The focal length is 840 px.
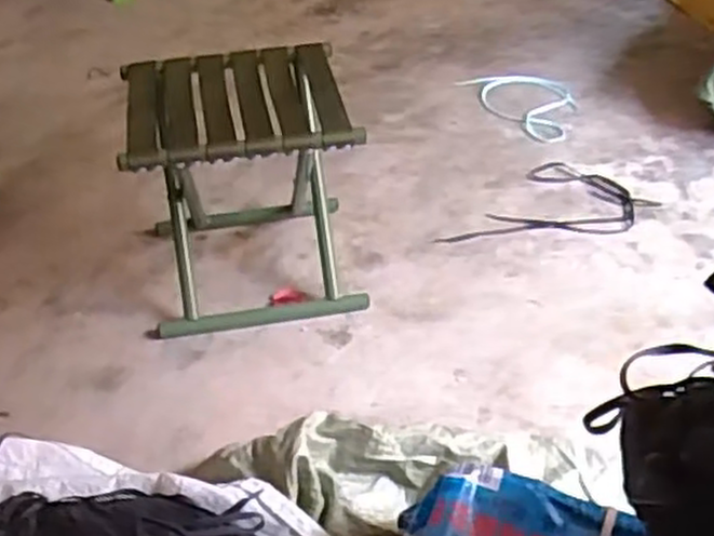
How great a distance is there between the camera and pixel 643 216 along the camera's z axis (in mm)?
1395

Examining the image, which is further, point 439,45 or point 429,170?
point 439,45

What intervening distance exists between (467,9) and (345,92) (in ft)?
1.61

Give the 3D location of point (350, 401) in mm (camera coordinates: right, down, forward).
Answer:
(-9, 174, 1090)

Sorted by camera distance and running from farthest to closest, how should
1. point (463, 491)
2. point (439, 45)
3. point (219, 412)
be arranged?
point (439, 45), point (219, 412), point (463, 491)

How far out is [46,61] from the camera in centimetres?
203.1

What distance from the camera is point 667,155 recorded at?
5.057ft

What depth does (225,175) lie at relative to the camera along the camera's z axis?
5.192ft

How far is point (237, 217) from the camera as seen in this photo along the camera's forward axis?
1.43m

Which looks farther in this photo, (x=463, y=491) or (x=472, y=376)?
(x=472, y=376)

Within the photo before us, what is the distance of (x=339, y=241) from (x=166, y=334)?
13.33 inches

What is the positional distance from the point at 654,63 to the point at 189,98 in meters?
1.10

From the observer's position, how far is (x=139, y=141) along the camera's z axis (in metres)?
1.05

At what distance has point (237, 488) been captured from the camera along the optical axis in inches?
34.56

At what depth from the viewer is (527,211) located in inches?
55.38

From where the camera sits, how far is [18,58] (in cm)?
210.7

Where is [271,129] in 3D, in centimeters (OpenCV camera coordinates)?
(-10.8, -17.6, 105.7)

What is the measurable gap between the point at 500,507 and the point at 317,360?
1.525 feet

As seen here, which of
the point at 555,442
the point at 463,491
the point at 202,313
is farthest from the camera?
the point at 202,313

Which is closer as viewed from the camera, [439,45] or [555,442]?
[555,442]

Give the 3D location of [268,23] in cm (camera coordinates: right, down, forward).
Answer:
(-22.0, -60.6, 206.4)

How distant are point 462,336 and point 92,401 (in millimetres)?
518

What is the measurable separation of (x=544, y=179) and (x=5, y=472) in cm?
97.8
